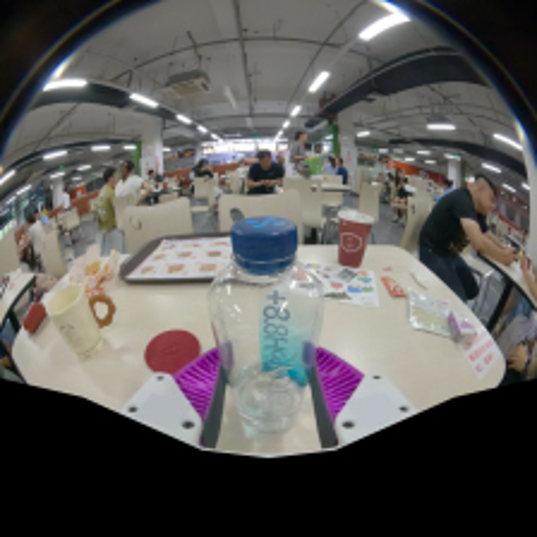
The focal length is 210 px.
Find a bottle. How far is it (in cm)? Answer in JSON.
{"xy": [264, 308], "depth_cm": 8.1}
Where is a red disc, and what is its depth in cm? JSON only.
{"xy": [171, 351], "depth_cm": 26.5}
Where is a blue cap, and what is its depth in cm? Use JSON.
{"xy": [262, 245], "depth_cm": 7.9}
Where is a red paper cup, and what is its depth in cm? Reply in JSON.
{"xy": [356, 228], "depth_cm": 44.2}
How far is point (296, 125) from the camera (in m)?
6.508
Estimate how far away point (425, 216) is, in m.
1.190
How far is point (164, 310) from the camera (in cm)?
35.3
